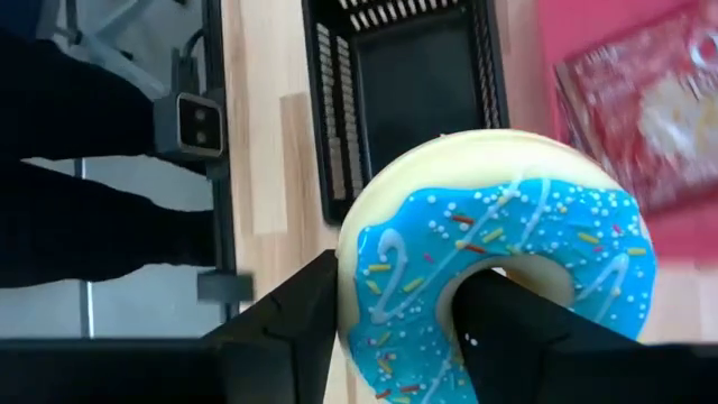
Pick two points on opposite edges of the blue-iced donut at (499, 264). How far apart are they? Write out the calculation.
Actual size ≈ 7.3 cm
Opposite edges: (338, 317), (634, 200)
Size in the image = √((634 − 338)² + (317 − 200)²) = 318 px
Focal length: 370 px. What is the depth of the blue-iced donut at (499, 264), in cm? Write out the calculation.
Distance = focal length × actual size / size in the image = 370 × 7.3 / 318 = 8.5 cm
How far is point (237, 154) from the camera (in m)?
0.32
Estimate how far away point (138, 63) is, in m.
1.42
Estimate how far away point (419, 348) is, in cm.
8.6
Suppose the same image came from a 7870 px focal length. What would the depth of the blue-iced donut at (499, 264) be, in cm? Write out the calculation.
Distance = focal length × actual size / size in the image = 7870 × 7.3 / 318 = 180.7 cm
